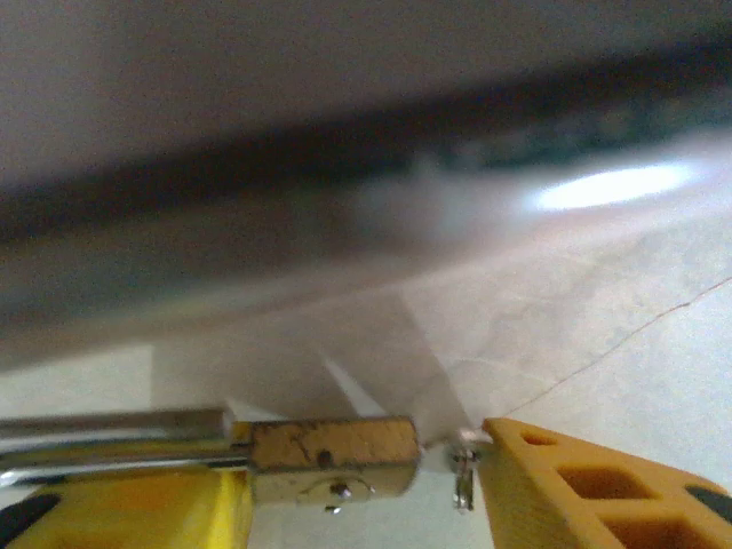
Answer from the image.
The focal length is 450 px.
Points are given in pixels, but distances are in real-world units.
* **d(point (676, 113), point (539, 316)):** 5.1 cm
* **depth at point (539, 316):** 9.5 cm
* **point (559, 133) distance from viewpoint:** 9.3 cm
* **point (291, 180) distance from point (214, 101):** 2.3 cm
